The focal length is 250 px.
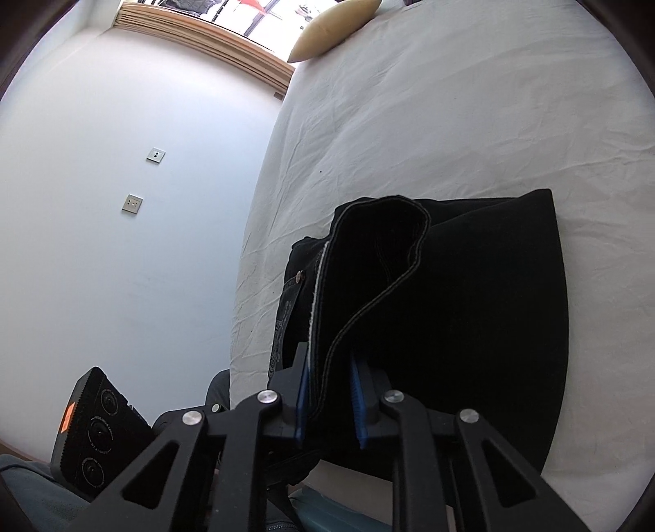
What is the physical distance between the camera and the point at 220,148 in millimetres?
1332

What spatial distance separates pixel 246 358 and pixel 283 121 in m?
0.603

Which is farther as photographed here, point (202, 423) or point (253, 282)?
point (253, 282)

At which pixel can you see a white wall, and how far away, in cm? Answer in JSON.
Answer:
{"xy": [123, 205], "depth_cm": 88.5}

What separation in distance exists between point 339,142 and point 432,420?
392 millimetres

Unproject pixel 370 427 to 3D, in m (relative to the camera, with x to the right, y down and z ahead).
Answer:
(0.014, 0.045, 0.068)

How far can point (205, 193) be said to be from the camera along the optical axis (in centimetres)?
122.4

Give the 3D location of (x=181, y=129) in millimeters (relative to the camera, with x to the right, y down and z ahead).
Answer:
(-889, -943, 1145)

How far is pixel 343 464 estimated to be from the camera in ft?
0.637

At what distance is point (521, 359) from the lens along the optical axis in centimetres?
10.2

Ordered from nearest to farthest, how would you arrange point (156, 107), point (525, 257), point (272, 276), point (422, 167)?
point (525, 257) → point (422, 167) → point (272, 276) → point (156, 107)

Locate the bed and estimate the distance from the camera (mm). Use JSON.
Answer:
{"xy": [450, 102], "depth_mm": 211}

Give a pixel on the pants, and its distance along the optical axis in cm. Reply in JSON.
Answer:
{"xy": [471, 307], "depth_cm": 12.9}

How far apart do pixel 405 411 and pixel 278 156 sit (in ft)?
1.868

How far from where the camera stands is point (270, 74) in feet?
5.400

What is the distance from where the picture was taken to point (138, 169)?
94.9 centimetres

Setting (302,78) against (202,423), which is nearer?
(202,423)

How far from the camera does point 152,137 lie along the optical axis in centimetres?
100.9

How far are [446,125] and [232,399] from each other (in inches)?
20.04

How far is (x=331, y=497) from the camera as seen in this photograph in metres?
0.192
